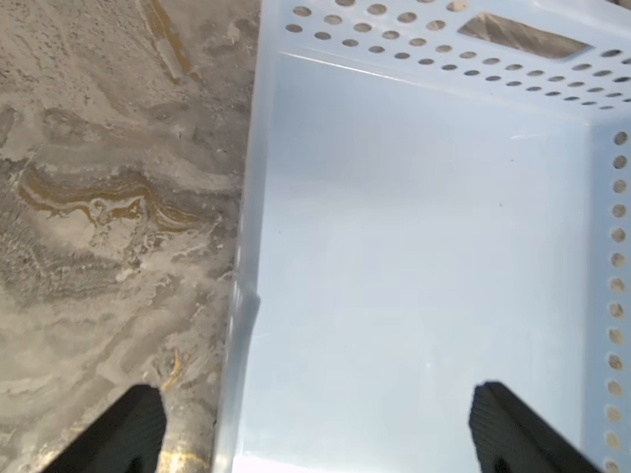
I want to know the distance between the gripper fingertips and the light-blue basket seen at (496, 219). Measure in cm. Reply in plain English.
Estimated at 18.1cm.
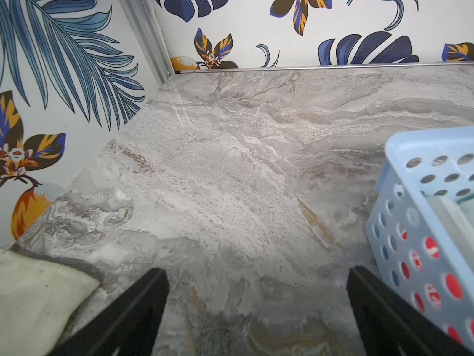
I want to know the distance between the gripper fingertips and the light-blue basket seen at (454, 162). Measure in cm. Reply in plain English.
Estimated at 13.3cm.
